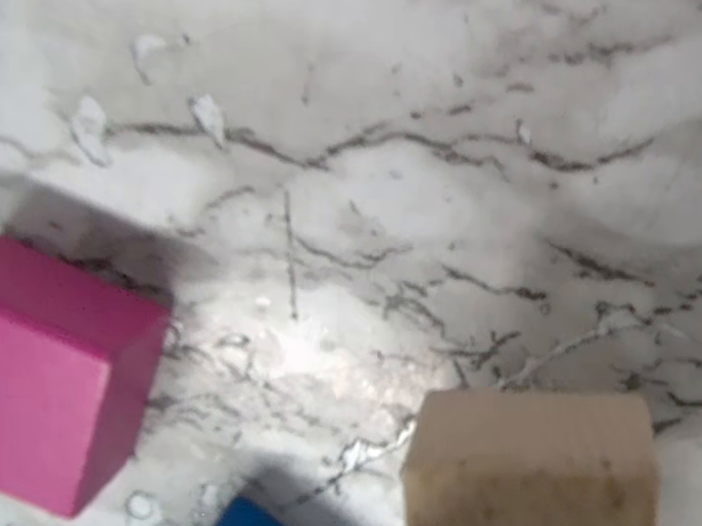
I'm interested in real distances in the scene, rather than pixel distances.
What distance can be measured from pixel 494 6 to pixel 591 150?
24 mm

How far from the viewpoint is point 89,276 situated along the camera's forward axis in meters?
0.12

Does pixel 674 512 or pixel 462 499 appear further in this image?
pixel 674 512

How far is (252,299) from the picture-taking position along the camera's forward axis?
119 mm

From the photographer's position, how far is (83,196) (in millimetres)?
121

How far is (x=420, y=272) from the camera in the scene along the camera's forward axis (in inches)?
4.27

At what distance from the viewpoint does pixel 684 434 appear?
0.343 ft

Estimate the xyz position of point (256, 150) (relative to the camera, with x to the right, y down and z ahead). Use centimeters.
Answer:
(-1.3, -1.6, 11.0)

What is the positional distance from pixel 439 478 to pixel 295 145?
52mm

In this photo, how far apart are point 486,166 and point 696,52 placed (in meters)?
0.03

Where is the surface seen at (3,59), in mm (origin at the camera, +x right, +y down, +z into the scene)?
(-49, -29, 117)

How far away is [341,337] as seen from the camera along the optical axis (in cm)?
11.7

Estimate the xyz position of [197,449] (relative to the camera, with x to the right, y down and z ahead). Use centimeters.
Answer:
(-2.4, 2.9, 13.3)

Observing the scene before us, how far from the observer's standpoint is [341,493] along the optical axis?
0.418ft

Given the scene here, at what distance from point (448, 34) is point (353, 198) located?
0.03 meters

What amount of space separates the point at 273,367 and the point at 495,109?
0.06 meters

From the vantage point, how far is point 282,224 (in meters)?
0.11

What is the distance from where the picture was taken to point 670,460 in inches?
4.21
